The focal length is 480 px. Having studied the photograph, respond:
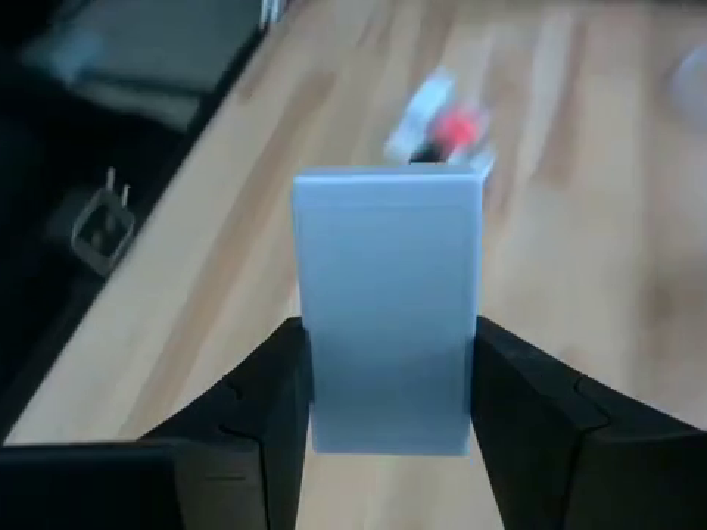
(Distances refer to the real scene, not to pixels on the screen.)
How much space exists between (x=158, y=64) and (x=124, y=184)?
167 millimetres

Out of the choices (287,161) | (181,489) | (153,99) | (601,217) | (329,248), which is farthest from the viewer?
(153,99)

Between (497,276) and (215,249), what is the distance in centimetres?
20.7

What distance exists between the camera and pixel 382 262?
0.305 feet

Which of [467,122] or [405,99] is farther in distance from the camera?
[405,99]

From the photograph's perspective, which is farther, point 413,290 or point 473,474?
point 473,474

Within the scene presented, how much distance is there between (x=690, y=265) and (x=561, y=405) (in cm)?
32.2

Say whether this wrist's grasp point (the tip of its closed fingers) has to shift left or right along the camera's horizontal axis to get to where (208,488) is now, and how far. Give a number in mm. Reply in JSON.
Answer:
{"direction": "left", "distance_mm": 23}

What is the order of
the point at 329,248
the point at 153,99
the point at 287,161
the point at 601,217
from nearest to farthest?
the point at 329,248, the point at 601,217, the point at 287,161, the point at 153,99

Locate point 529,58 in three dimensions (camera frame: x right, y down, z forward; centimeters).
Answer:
(16.5, -19.4, 44.5)

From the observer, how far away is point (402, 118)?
14.94 inches

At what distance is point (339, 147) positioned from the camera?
0.407 m

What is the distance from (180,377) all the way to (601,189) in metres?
0.331

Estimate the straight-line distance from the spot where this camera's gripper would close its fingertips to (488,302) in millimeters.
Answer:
227

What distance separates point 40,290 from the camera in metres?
0.358

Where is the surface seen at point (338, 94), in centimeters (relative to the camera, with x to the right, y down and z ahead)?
(-1.4, -15.8, 44.3)

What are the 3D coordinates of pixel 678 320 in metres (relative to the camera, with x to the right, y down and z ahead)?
(0.205, 0.035, 0.302)

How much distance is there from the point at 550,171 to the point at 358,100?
0.178m

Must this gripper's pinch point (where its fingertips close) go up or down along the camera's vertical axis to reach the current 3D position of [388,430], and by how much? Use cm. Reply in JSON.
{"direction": "down", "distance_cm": 1.8}

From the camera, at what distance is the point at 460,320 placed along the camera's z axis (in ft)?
0.313

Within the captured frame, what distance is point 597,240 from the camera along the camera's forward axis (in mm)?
337

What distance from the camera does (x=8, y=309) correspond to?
1.155 ft

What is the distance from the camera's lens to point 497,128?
402mm

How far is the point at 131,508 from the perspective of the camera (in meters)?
0.035

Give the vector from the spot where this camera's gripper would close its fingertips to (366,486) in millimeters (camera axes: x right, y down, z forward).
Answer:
(-3, 108, 161)

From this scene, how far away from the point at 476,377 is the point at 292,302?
25.0cm

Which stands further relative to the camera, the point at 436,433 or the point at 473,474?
the point at 473,474
